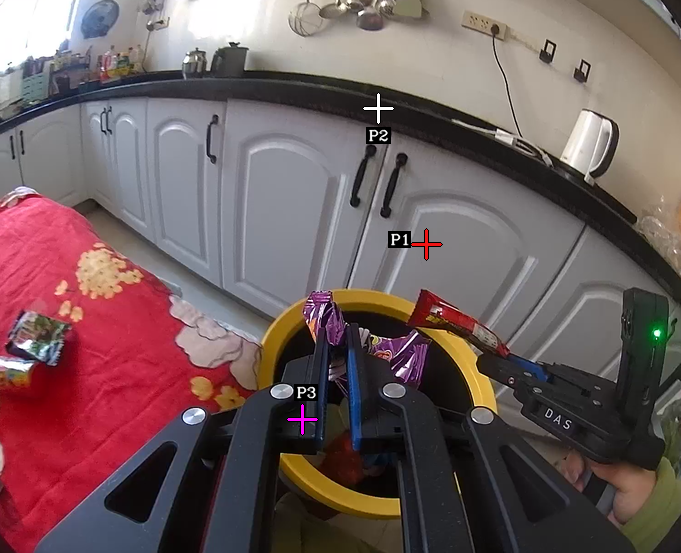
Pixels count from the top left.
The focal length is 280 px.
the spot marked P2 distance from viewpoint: 40.0 cm
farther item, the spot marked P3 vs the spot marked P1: the spot marked P1
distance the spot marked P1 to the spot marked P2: 26.1 cm
